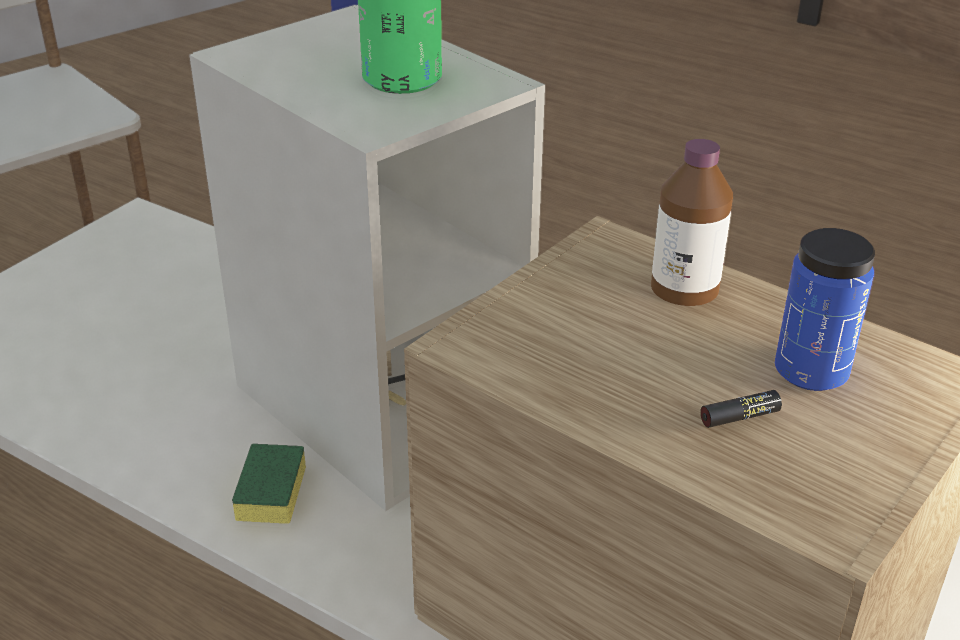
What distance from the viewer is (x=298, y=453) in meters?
1.39

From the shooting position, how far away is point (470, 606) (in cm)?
115.1

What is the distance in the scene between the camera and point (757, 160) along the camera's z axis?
340.1cm

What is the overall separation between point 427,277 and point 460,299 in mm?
58

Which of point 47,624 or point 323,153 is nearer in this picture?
point 323,153

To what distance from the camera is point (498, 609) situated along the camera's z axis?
112.1 cm

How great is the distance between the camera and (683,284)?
3.543ft

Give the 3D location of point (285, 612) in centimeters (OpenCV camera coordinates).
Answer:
(-33.4, 50.3, 201.9)

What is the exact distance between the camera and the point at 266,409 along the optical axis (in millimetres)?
1504

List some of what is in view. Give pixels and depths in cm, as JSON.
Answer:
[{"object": "battery", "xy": [740, 408], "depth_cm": 94.6}, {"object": "bottle", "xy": [692, 228], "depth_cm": 104.5}]

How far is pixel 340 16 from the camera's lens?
4.525ft

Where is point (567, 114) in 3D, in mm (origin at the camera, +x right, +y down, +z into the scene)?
(272, -638, 3645)

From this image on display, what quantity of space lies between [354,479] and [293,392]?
0.431 feet

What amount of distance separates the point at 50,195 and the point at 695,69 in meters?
2.09

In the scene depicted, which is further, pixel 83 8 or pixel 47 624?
pixel 83 8

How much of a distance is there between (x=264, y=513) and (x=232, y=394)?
0.813 ft

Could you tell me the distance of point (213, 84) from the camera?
1266 millimetres
